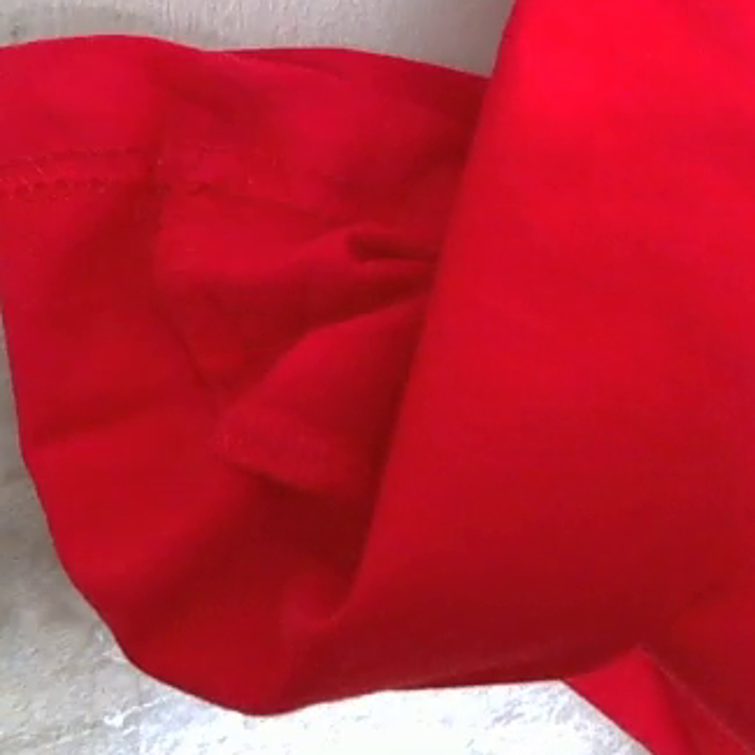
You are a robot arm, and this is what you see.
In camera coordinates, the red cloth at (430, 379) has a depth of 10.9 centimeters.
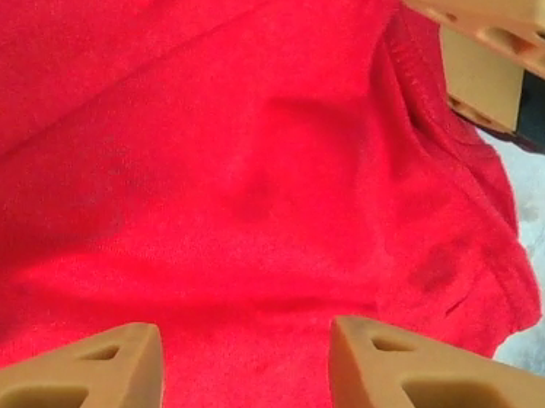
In camera coordinates, the red cloth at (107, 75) has a depth of 12.5 centimeters.
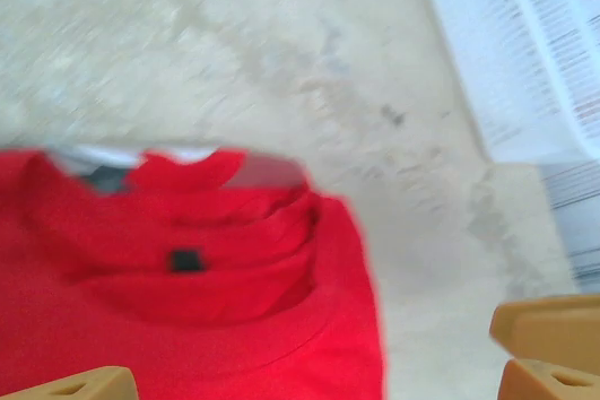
In camera coordinates, the t-shirt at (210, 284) has a depth of 19.2 centimeters.
